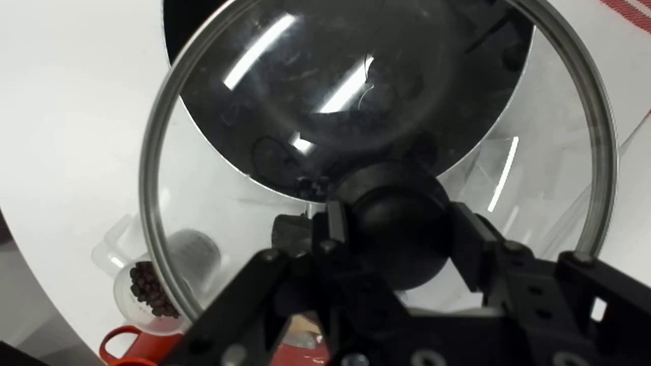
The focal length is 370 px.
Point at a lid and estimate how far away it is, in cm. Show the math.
Position in the image: (326, 88)
Edge pixels: (140, 172), (605, 95)
Span in pixels = √((605 − 140)² + (172 − 95)²) = 471 px
True span ≈ 24.2 cm
Distance = focal length × true span / span in pixels = 370 × 24.2 / 471 = 19.0 cm
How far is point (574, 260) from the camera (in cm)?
11.6
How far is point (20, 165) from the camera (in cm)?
42.7
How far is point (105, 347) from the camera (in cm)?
48.8
